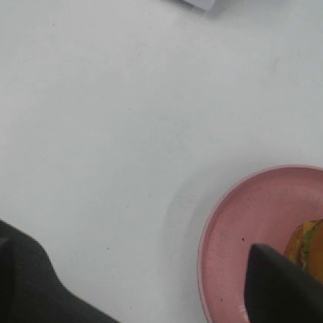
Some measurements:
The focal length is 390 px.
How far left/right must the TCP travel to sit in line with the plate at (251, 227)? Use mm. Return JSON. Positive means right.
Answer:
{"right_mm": 116}
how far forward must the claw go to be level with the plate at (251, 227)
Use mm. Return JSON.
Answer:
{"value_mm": 223}
